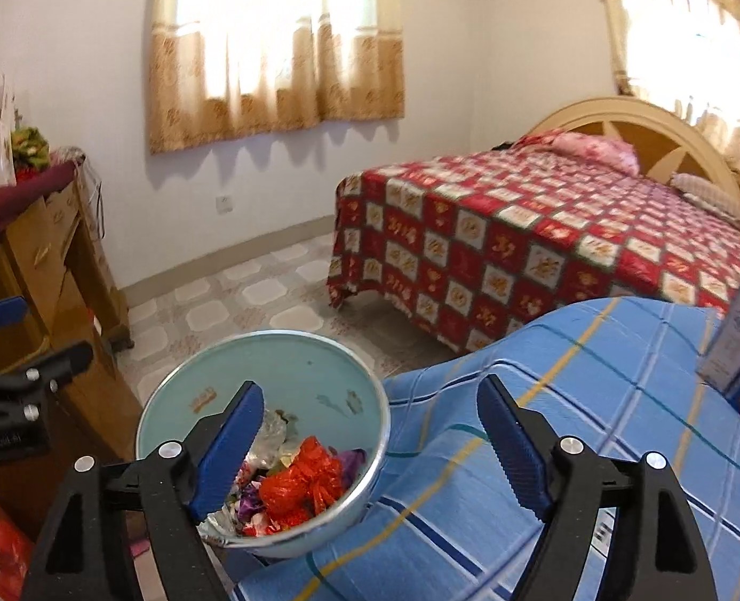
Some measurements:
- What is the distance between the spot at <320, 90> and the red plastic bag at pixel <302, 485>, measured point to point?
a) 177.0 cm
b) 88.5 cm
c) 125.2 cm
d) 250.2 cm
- a)
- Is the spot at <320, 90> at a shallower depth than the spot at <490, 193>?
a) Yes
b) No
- b)
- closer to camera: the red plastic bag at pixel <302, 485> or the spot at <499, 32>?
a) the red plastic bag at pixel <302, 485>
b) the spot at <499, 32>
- a)
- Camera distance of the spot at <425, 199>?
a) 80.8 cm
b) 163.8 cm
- a)
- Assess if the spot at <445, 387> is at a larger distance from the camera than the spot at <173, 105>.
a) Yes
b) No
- b)
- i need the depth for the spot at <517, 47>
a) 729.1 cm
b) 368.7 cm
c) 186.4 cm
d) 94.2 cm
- c)
